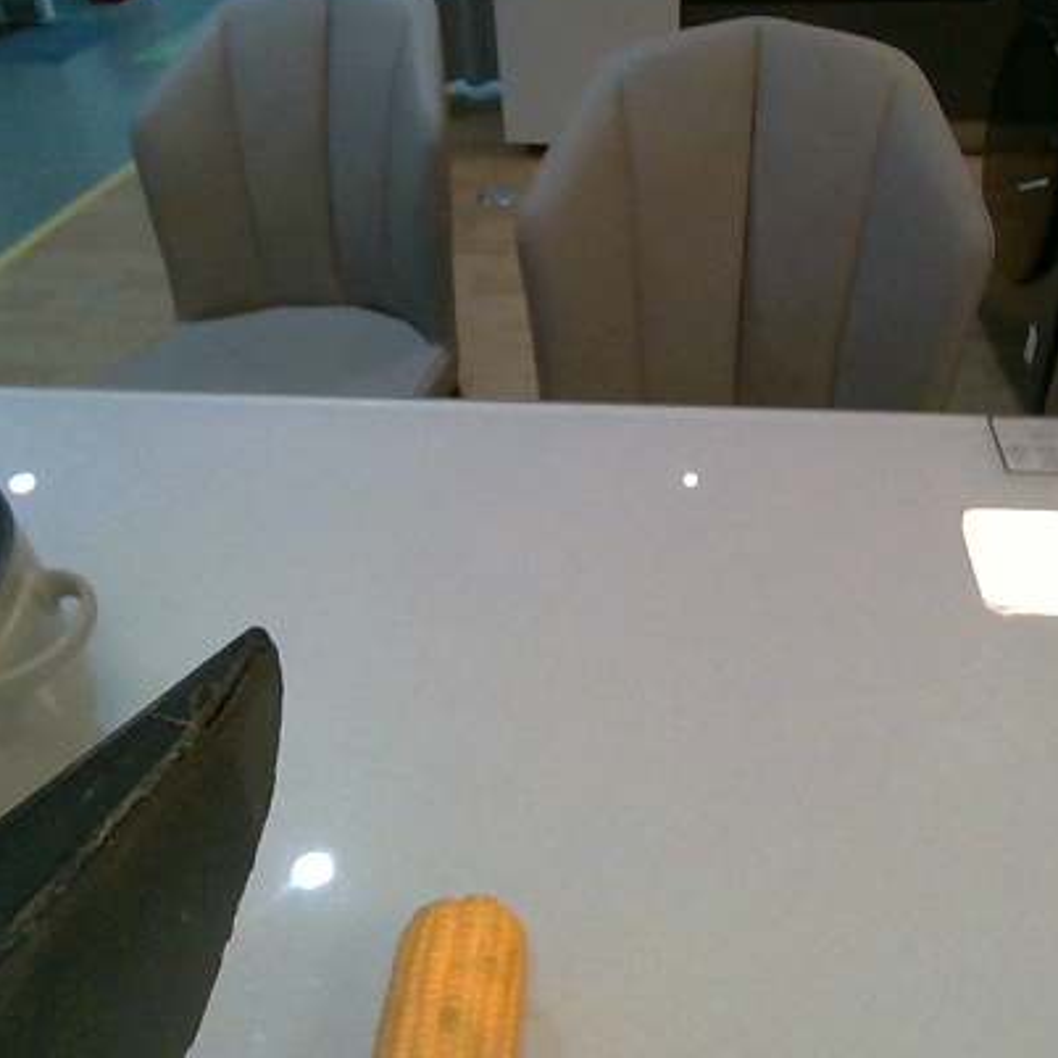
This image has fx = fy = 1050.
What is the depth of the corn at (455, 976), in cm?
39.2
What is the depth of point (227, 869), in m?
0.089
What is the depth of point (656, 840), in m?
0.495
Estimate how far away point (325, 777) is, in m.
0.525
